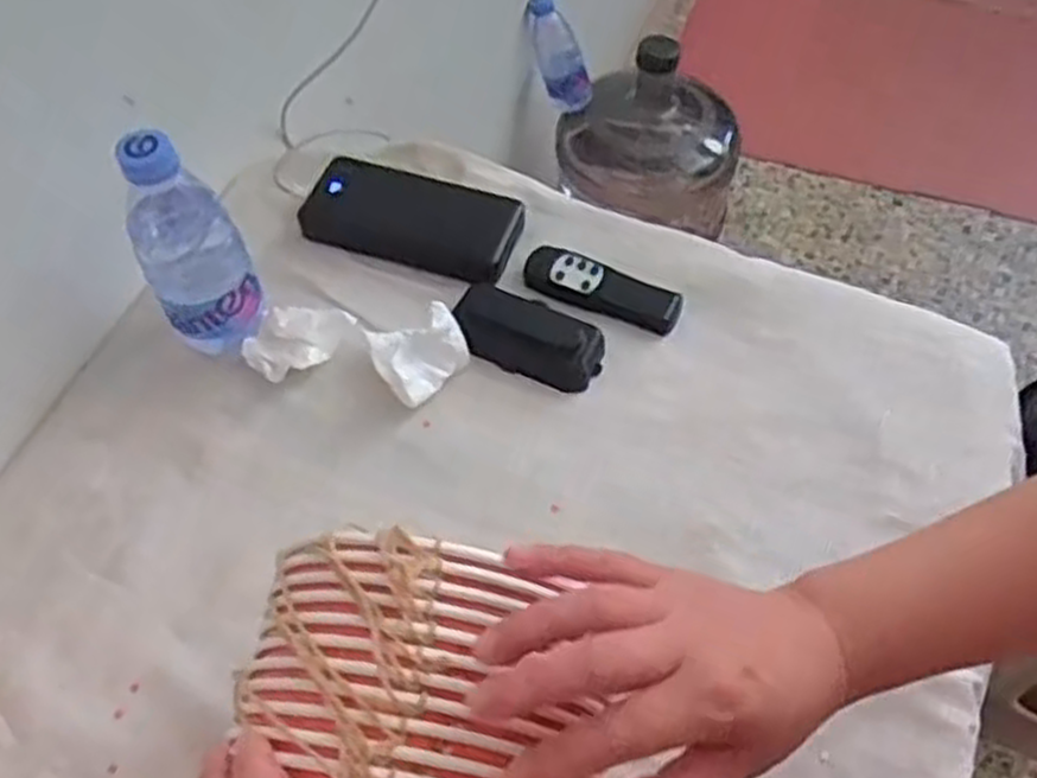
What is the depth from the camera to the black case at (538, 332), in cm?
64.2
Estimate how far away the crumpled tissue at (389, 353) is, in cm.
63.0
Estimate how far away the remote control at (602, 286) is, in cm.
67.5
